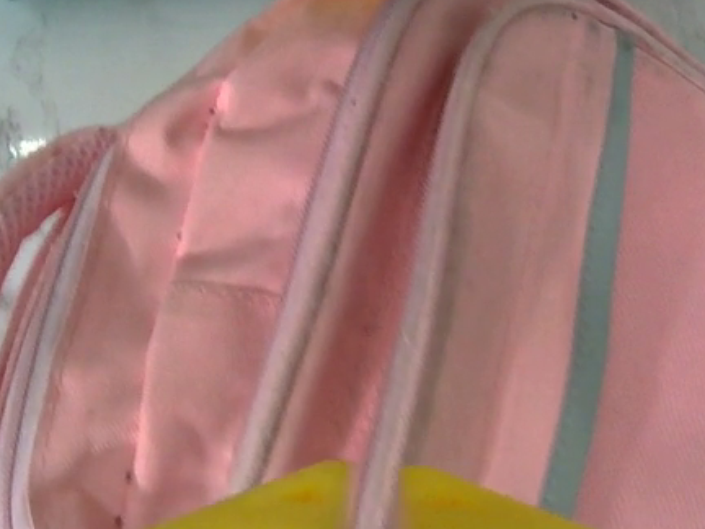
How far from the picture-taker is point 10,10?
273mm

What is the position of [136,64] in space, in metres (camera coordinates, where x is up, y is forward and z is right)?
(0.089, 0.285, -0.096)

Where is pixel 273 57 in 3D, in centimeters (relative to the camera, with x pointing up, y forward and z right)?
(5.5, 17.0, -2.1)

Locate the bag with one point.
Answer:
(503, 260)

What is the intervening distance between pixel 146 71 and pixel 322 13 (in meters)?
0.144

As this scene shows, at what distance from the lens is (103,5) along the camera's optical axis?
0.944 feet

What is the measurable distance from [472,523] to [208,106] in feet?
0.442

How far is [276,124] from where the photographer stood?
166 millimetres

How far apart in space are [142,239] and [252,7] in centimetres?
18.9

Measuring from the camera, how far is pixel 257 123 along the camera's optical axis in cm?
16.8

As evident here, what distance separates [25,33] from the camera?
0.272m

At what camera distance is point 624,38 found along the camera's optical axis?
0.618 ft

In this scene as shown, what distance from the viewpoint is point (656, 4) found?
1.389 feet

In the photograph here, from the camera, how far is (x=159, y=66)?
0.947 feet
